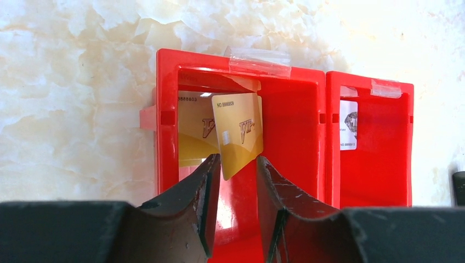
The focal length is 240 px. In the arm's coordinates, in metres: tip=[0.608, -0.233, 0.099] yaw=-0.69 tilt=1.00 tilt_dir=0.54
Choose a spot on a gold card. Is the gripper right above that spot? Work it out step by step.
Gold card: at (238, 134)
Where the gripper would land: (199, 156)
Offset right in the picture ≈ 0.018 m
Offset up in the picture ≈ 0.019 m
Picture right, in the arm's axes = (cos(yaw), sin(yaw)) = (cos(-0.69), sin(-0.69)) = (0.771, -0.637)
Picture up, in the arm's axes = (-sin(yaw), cos(yaw)) = (0.637, 0.771)
Move = offset right · picture right + offset up · picture up = 0.018 · (0.771, -0.637) + 0.019 · (0.637, 0.771) = (0.026, 0.003) m
Target = tip + move = (0.608, -0.233) + (0.026, 0.003) = (0.634, -0.230) m
Distance to move = √(0.026² + 0.003²) = 0.026 m
Lined up (within 0.02 m)? 0.026 ≥ 0.02, so no
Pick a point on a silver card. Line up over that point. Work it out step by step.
Silver card: at (347, 125)
Where the gripper would land: (199, 156)
Offset right in the picture ≈ 0.159 m
Offset up in the picture ≈ 0.032 m
Picture right, in the arm's axes = (cos(yaw), sin(yaw)) = (cos(-0.69), sin(-0.69)) = (0.771, -0.637)
Picture up, in the arm's axes = (-sin(yaw), cos(yaw)) = (0.637, 0.771)
Move = offset right · picture right + offset up · picture up = 0.159 · (0.771, -0.637) + 0.032 · (0.637, 0.771) = (0.143, -0.077) m
Target = tip + move = (0.608, -0.233) + (0.143, -0.077) = (0.751, -0.310) m
Distance to move = √(0.143² + (-0.077)²) = 0.162 m
Lined up already (within 0.02 m)? 0.162 ≥ 0.02, so no
